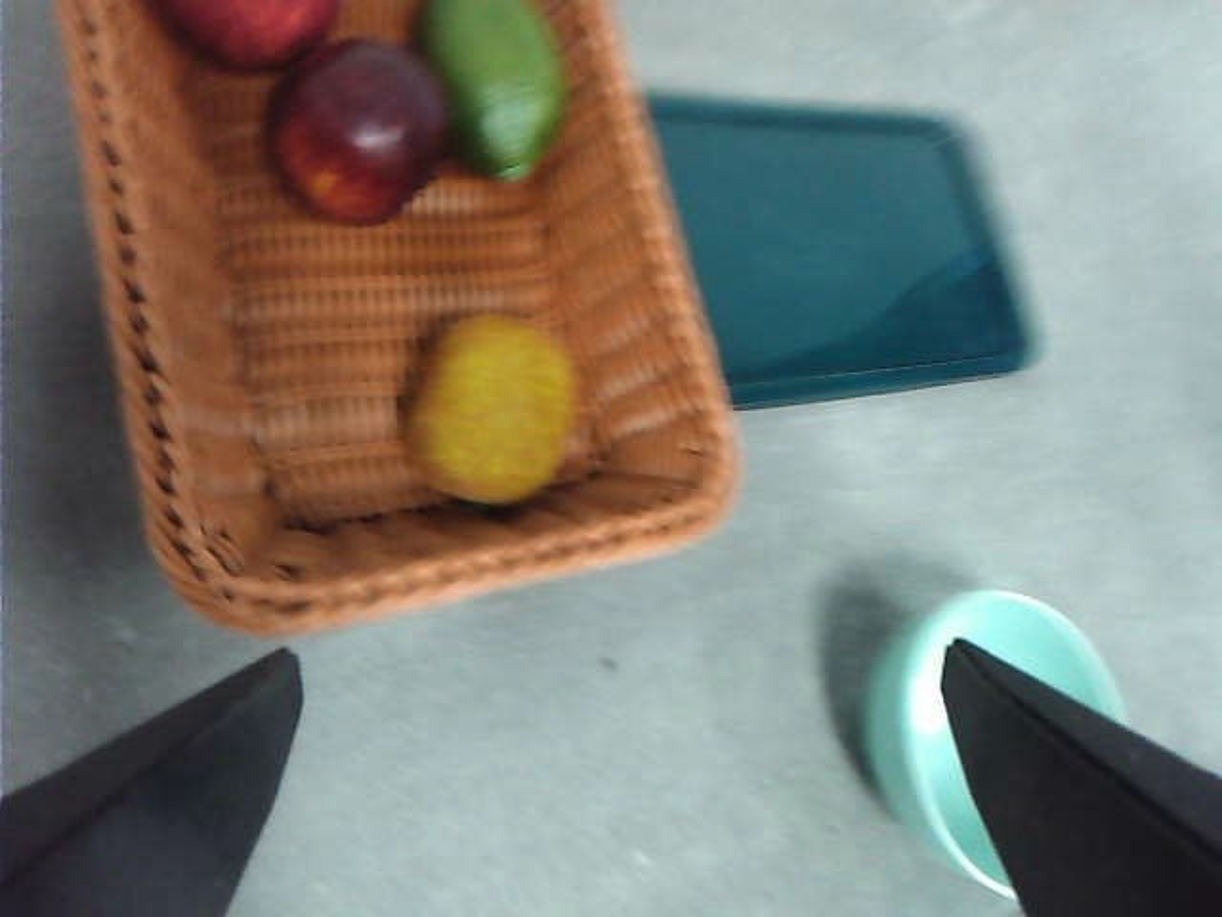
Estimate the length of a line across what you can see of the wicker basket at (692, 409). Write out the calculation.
True span ≈ 19.8 cm
Edge pixels: (110, 327), (679, 231)
Span in the image = √((679 − 110)² + (327 − 231)²) = 577 px
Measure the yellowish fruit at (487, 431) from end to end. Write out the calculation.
True span ≈ 6.8 cm
Edge pixels: (470, 502), (516, 318)
Span in the image = √((516 − 470)² + (502 − 318)²) = 190 px
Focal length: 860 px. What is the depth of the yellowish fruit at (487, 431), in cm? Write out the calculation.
Distance = focal length × true span / span in the image = 860 × 6.8 / 190 = 30.8 cm
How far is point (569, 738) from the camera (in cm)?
33.9
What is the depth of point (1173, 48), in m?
0.67
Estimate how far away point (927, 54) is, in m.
0.54
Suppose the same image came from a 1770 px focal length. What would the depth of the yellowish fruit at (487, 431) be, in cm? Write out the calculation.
Distance = focal length × true span / span in the image = 1770 × 6.8 / 190 = 63.3 cm
